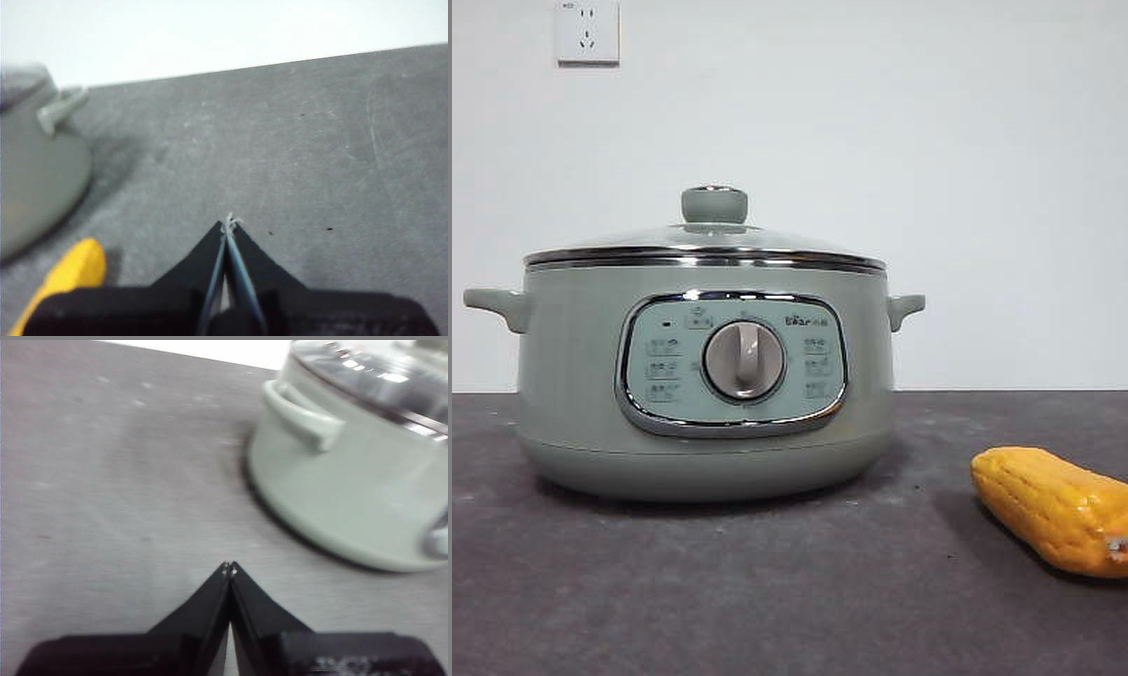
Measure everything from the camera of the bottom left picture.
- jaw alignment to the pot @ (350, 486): right: 9 centimeters and up: 0 centimeters
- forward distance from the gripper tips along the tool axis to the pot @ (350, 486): 11 centimeters
